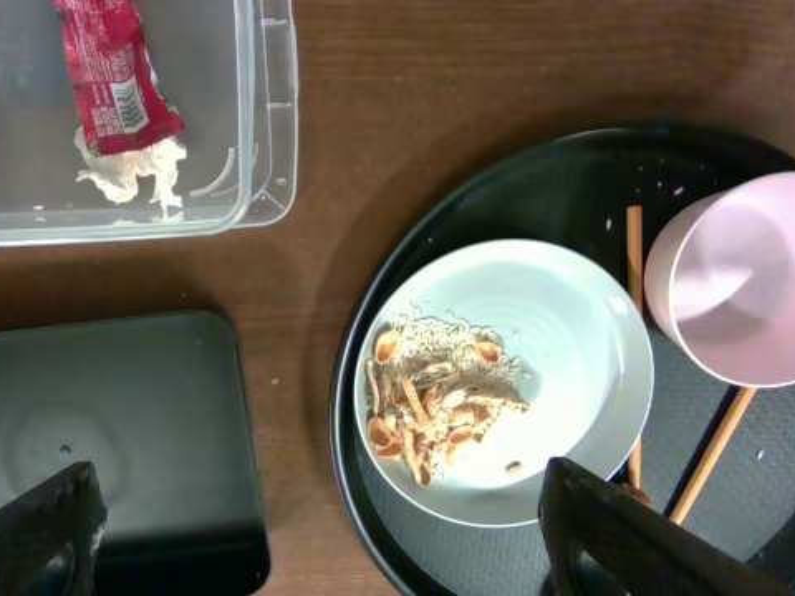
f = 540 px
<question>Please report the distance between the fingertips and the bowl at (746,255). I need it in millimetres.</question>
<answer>365</answer>
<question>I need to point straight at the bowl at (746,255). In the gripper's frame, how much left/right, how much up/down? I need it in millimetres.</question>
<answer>266 right; 51 down</answer>
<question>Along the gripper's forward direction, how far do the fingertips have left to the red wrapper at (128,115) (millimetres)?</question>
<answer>235</answer>
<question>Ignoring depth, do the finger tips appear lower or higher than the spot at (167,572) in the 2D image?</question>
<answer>higher</answer>
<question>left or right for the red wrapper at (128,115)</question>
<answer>left</answer>
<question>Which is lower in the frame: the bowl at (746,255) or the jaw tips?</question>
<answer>the jaw tips</answer>
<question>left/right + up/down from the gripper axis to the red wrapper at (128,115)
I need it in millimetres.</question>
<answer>108 left; 34 up</answer>
